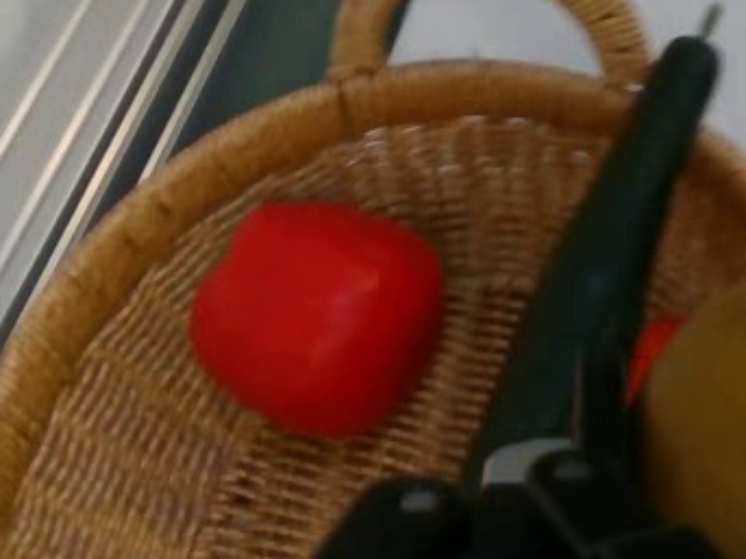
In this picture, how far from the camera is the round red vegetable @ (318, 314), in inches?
15.3 inches

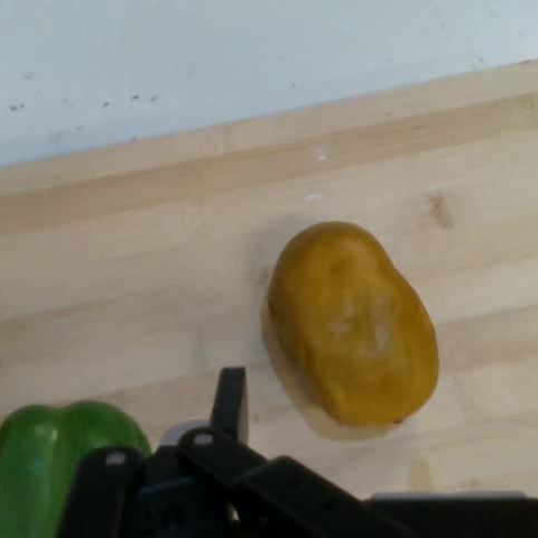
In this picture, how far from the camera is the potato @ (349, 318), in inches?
11.1 inches

